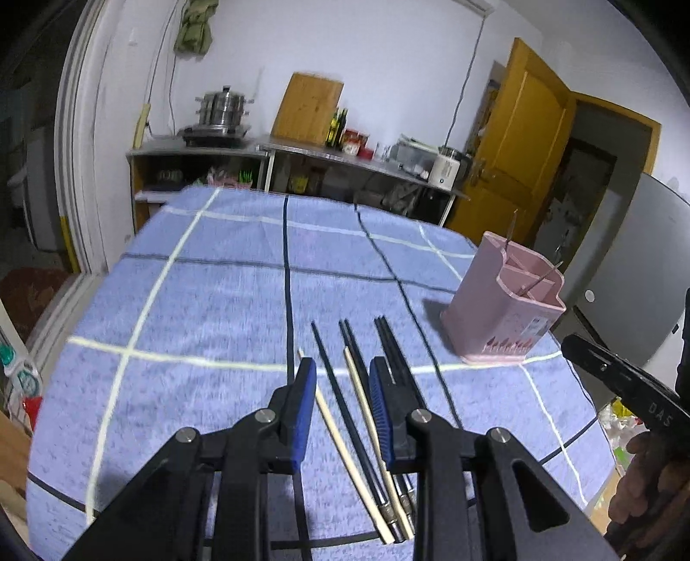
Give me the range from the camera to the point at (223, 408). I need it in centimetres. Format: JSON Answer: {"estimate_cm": 18.7}
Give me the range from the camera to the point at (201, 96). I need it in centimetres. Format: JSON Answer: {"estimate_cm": 106.9}
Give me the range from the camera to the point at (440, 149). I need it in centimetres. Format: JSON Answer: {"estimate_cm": 122.8}
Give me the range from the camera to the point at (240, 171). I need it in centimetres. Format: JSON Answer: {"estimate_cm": 111.2}
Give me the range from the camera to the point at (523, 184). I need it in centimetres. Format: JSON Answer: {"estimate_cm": 143.1}
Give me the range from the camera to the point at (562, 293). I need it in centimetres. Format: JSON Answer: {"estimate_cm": 224.6}
